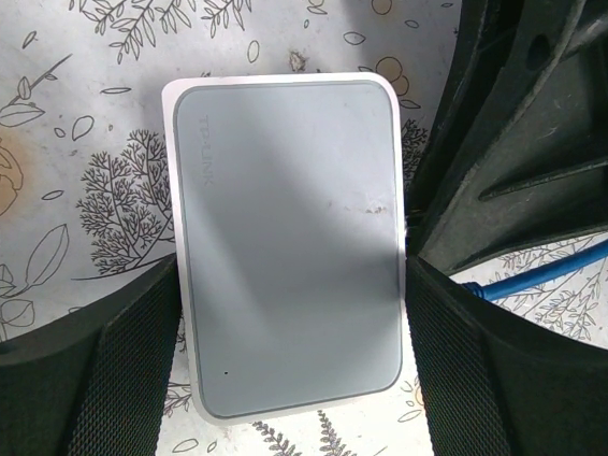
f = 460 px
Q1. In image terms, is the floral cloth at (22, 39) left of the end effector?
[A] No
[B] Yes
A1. B

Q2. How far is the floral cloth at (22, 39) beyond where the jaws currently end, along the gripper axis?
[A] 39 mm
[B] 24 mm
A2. A

